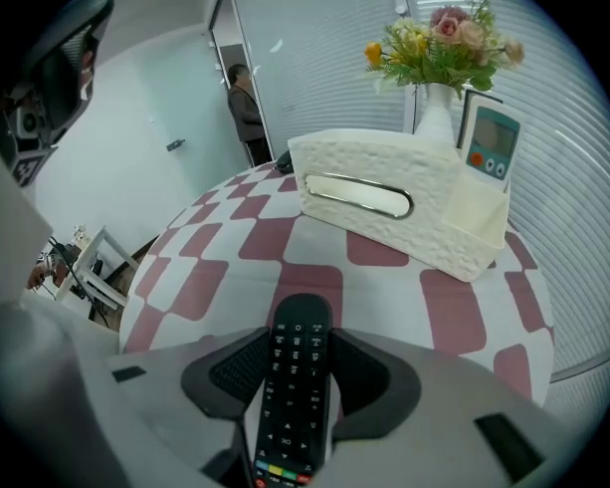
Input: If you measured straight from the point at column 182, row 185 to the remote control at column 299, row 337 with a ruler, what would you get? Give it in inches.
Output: 89 in
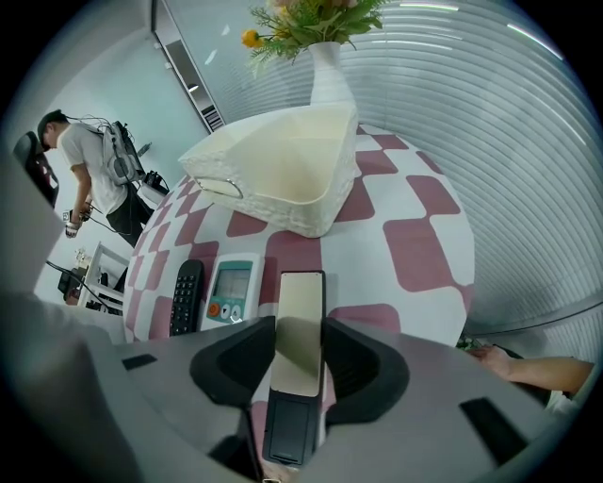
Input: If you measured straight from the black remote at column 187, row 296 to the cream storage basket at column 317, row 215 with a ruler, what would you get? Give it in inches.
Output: 7 in
